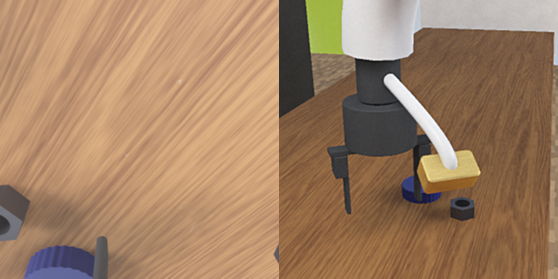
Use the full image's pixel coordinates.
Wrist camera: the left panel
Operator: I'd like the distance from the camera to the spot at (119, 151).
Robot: roughly 15 centimeters
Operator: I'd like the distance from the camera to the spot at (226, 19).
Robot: roughly 12 centimeters
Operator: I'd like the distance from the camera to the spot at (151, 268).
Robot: roughly 21 centimeters
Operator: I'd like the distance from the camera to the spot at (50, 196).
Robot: roughly 17 centimeters
